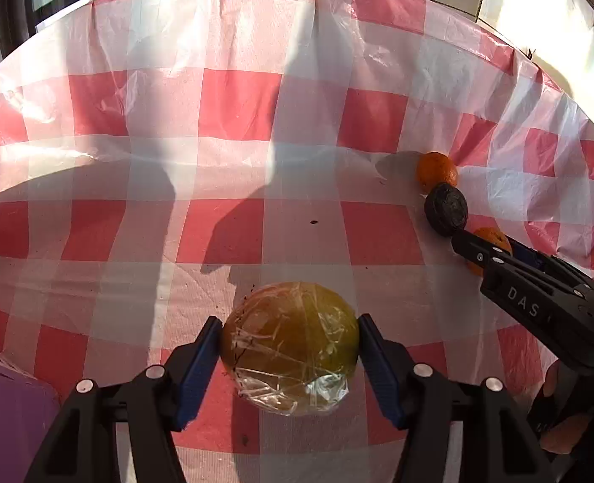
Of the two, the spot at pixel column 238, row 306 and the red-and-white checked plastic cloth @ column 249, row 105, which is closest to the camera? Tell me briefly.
Looks like the spot at pixel column 238, row 306.
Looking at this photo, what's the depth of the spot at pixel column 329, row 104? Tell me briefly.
I'd say 6.6 in.
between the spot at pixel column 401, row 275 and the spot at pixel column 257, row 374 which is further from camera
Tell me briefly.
My answer is the spot at pixel column 401, row 275.
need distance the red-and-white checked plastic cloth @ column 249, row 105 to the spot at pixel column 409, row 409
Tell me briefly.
Just about 7.3 in.
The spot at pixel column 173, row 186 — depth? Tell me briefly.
Somewhere near 6.8 in.
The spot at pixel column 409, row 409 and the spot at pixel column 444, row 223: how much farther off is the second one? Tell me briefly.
4.2 in, approximately.
